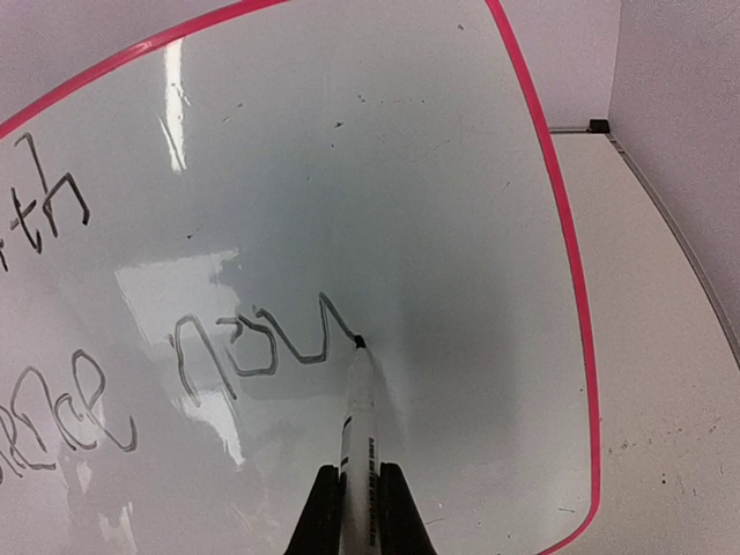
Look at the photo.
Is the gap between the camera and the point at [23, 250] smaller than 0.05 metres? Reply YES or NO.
NO
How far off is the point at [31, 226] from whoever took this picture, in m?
0.116 metres or so.
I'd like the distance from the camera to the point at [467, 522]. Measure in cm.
The point at [467, 522] sits about 16.5 centimetres away.
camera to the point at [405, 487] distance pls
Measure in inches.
Close to 3.2 inches.
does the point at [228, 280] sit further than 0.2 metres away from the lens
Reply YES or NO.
NO
